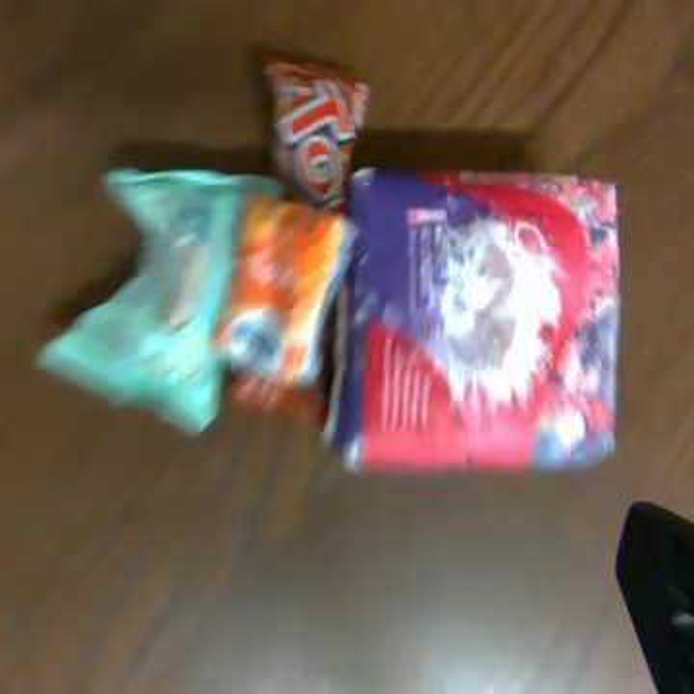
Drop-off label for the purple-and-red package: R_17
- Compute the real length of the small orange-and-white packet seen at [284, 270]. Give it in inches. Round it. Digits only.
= 3
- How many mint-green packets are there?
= There is one mint-green packet.
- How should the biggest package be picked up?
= Grip it gently by opposite sides and avoid squeezing hard, since its wrapper and contents could be damaged.
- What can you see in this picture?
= Several shiny wrapped packets are grouped on a brown wood-grain surface, with a dark object poking in at the lower right edge.
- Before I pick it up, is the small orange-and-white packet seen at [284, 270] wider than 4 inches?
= no
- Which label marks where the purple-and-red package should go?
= It should go to R_17.
